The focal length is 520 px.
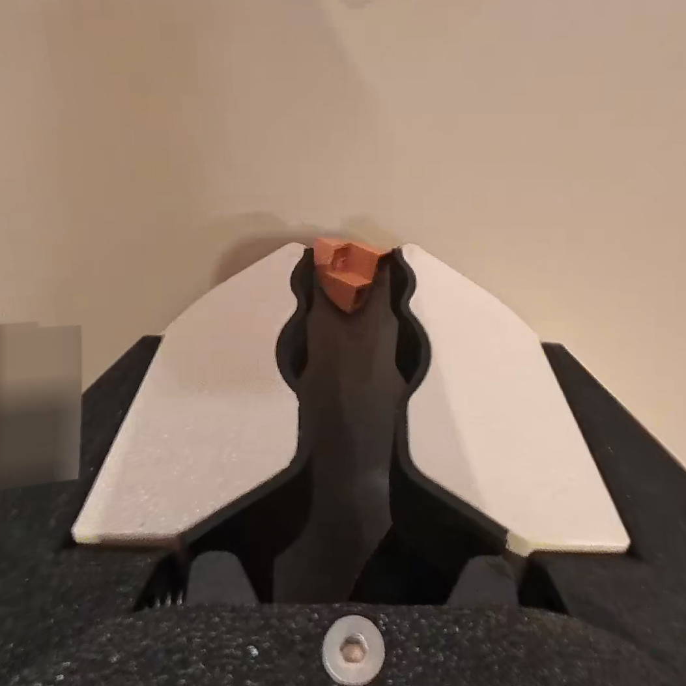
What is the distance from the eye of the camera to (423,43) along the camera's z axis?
0.152m

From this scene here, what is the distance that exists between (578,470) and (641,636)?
0.82 inches

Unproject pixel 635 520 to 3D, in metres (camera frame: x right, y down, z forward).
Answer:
(0.037, 0.022, 0.068)

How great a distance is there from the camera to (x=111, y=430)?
0.260 feet

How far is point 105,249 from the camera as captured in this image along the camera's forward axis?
0.528 ft

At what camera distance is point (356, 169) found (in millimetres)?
153

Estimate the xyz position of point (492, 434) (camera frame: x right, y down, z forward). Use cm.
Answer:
(2.2, 1.3, 7.9)

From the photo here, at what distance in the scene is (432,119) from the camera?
0.151 meters

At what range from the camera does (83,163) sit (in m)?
0.163

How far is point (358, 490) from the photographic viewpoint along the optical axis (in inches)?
5.87

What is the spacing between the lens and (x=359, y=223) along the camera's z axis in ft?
0.499

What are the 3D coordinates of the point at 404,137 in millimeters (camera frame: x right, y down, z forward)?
(19, -63, 151)

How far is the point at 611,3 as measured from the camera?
0.477ft
